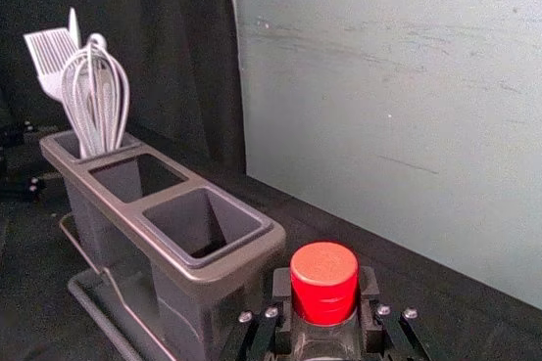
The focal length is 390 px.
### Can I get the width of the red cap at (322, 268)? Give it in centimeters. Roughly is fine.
The width of the red cap at (322, 268) is 2 centimeters.

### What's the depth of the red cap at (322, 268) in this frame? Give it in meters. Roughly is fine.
The camera sees the red cap at (322, 268) at a depth of 0.14 meters.

